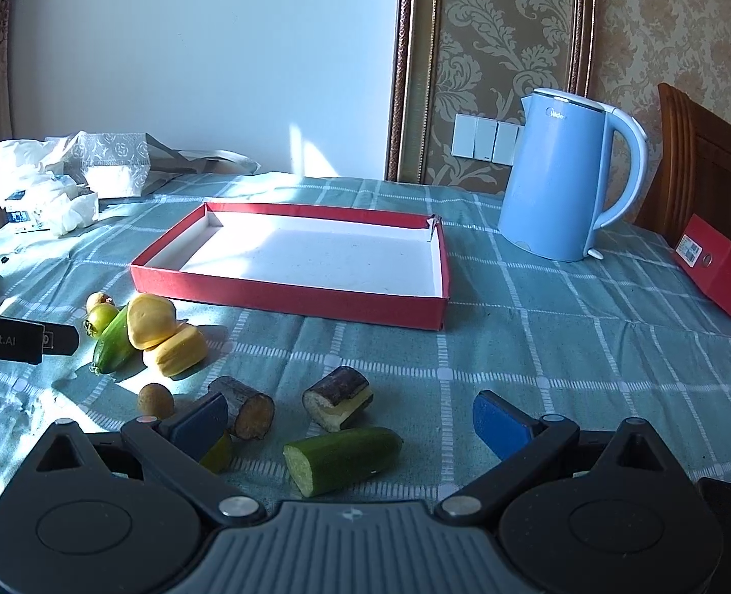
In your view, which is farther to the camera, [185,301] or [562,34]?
[562,34]

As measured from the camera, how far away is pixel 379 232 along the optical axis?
47.6 centimetres

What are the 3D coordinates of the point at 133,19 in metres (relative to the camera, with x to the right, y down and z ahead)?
(-0.573, -0.708, 0.630)

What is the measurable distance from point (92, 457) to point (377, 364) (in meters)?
0.247

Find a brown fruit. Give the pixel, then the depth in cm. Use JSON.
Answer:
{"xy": [155, 400], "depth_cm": 21.8}

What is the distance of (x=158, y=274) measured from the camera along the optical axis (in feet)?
1.070

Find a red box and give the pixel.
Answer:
[723, 271]

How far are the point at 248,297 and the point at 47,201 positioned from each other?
468mm

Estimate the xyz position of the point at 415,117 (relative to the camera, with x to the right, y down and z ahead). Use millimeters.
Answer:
(100, -351, 681)

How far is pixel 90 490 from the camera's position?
4.8 centimetres

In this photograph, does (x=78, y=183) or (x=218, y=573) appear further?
(x=78, y=183)

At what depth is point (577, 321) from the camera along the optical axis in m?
0.363

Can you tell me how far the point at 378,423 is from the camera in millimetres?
249

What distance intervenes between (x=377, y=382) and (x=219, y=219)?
1.112 ft

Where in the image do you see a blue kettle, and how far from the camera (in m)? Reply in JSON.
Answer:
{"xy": [560, 179], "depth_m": 0.443}

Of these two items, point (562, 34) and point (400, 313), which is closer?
point (400, 313)

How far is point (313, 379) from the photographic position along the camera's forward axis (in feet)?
0.909

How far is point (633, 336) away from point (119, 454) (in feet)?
1.465

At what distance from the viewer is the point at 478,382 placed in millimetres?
286

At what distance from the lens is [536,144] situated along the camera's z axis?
0.453m
